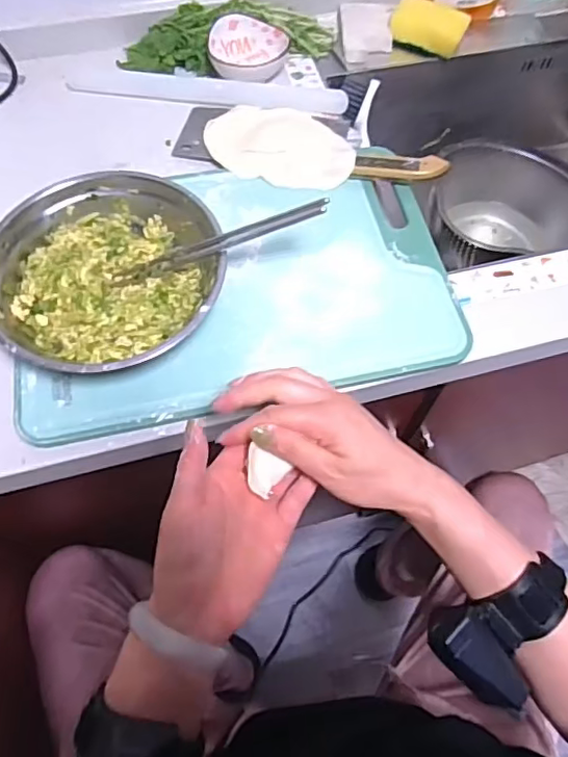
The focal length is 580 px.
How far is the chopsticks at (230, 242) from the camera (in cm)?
50.4
